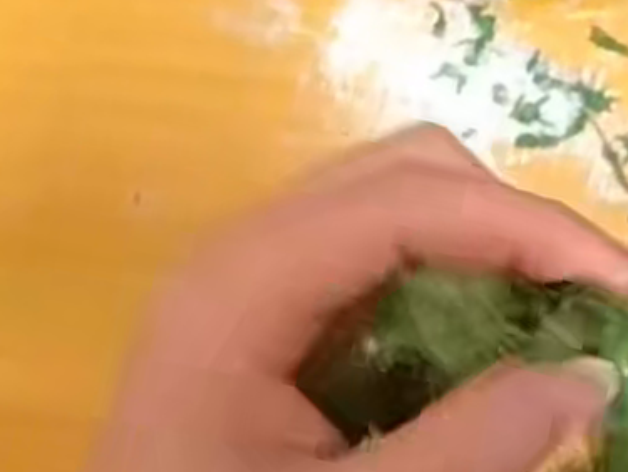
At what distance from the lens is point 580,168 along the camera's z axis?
428mm

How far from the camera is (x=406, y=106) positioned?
1.439ft

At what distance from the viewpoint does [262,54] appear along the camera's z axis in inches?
17.74

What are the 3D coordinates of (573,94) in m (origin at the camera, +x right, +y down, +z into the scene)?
(0.094, -0.051, 0.436)

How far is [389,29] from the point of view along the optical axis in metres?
0.448

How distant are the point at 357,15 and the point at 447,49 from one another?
3.7cm

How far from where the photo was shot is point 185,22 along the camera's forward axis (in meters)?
0.458

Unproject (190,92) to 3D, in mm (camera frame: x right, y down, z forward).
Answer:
(-45, -53, 448)

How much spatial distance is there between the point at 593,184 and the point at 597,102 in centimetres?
3.1

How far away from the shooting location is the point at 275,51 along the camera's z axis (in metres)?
0.451

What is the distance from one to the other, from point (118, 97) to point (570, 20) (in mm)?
170

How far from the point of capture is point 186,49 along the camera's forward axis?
0.454 m

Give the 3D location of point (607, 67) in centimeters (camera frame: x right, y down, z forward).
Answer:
(10.7, -6.2, 43.9)

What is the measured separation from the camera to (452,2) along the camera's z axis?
0.450 metres

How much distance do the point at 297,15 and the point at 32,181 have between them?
114 mm

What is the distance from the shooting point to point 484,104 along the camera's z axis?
0.436 metres

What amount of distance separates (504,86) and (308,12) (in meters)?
0.079
